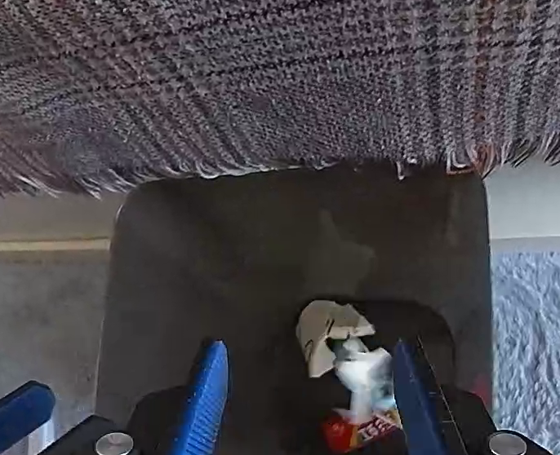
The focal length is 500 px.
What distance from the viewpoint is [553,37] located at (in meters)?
0.129

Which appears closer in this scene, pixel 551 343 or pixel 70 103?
pixel 70 103

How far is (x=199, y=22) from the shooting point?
5.63 inches

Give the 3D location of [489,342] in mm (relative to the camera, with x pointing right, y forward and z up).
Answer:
(83, 184, -46)

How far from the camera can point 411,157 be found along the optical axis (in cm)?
20.3

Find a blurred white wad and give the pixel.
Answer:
(366, 373)

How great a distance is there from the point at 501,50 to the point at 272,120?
0.303 feet

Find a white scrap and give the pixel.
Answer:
[334, 333]

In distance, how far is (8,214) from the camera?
1.761 feet

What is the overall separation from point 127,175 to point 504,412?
33.8cm

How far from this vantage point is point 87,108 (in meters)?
0.198

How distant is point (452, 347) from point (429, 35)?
0.121 metres

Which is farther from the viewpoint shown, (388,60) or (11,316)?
(11,316)

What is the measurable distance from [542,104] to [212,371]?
0.146 meters

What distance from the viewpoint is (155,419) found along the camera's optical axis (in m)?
0.086

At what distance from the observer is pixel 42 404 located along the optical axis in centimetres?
17.2

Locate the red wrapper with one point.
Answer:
(353,430)

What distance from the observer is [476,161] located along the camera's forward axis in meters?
0.202

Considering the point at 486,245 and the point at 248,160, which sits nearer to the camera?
the point at 486,245

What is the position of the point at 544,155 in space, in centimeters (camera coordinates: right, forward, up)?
(11.4, 19.6, 3.2)
